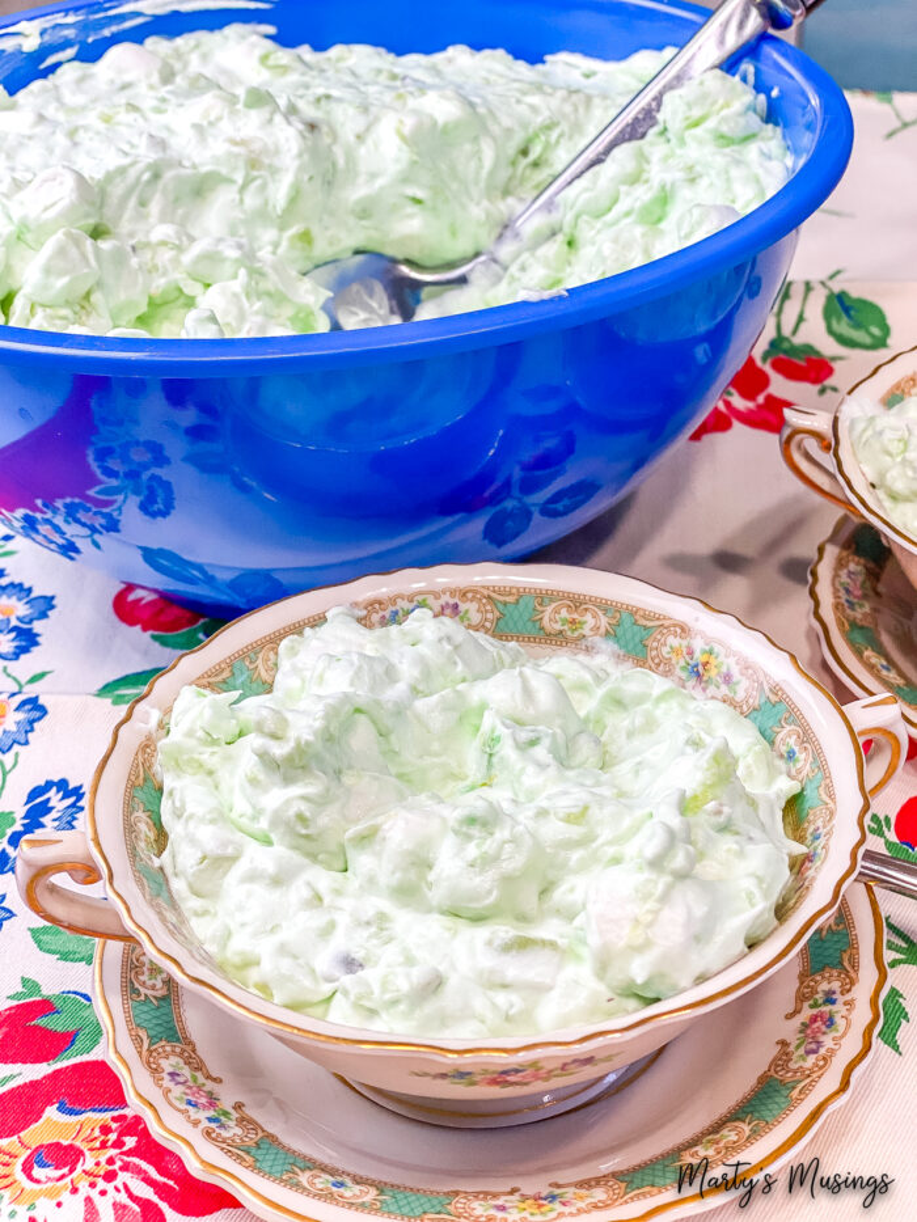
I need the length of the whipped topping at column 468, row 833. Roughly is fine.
~114 millimetres
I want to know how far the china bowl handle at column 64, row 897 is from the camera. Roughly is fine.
~346 millimetres
